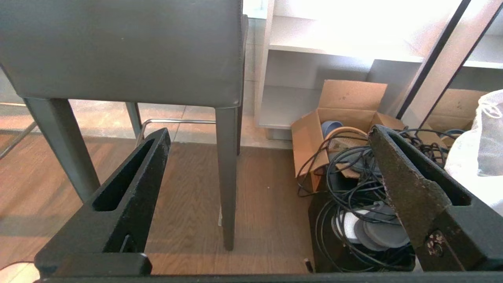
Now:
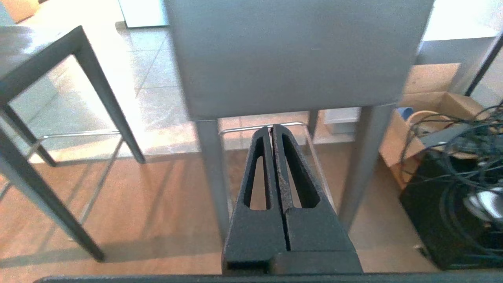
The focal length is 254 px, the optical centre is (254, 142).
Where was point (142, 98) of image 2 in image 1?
hidden
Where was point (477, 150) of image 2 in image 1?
[363, 170]
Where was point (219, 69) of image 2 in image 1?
[26, 45]
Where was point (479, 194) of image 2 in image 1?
[345, 214]
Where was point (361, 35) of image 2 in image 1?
[168, 30]
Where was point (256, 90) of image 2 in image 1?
[75, 74]
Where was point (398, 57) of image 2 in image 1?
[218, 59]
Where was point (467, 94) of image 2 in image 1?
[397, 117]
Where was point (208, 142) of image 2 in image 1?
[43, 120]
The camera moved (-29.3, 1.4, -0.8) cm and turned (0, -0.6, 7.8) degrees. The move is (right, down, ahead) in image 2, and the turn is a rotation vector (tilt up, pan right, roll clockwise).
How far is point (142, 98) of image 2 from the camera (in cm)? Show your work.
In image 1: hidden, so can't triangulate
Depth by eye: about 148.0 cm
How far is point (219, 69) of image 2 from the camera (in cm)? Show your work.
In image 1: (26, 45)
Lens distortion: small
Without the rotation = (26, 45) rotated by (0, 0.6, -7.8) degrees = (20, 77)
Parallax in x = 20 - 219 = -199 px
Pixels from centre = 20 - 254 = -234 px
Depth = (focal length * move right - pixels from centre * move ahead) / parallax = (254 * (-29.3) - (-234) * (-0.8)) / (-199) = (-7442.2 - 187.2) / (-199) = -7629.4 / (-199) = 38.3 cm
